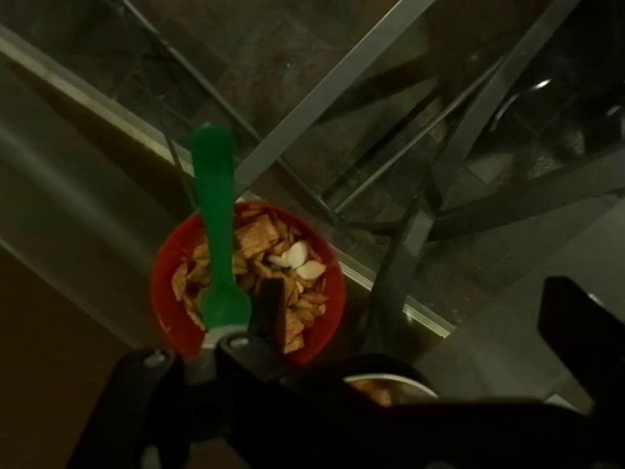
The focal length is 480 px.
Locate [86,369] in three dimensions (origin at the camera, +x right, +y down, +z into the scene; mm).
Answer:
(-189, 113, 405)

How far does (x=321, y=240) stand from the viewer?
306 mm

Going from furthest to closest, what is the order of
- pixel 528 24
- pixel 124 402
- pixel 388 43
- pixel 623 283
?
pixel 528 24 > pixel 623 283 > pixel 388 43 > pixel 124 402

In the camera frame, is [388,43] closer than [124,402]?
No

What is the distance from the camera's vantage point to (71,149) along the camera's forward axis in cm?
32.7

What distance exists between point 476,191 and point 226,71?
614 millimetres

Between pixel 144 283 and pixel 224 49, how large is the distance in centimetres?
76.6

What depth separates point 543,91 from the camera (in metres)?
1.023

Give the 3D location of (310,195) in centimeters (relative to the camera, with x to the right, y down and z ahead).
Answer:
(-0.5, -8.9, 107.5)

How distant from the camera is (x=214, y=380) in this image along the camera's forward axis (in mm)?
112

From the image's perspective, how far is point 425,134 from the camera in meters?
1.039

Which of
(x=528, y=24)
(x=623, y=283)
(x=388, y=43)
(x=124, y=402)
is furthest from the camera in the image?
(x=528, y=24)

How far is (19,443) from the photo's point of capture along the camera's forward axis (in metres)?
0.337

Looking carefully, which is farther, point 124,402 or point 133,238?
point 133,238

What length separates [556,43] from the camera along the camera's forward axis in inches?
39.28

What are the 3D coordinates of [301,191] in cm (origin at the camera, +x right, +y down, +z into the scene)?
(-2.4, -9.6, 107.8)

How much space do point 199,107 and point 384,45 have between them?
79.5 centimetres

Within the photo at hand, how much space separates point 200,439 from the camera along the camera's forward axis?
0.116 meters

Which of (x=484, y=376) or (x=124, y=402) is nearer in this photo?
(x=124, y=402)

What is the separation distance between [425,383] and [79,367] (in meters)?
0.285

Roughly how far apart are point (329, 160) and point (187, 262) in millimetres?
784

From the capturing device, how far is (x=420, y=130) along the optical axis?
103.6 cm

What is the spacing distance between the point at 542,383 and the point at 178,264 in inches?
11.39
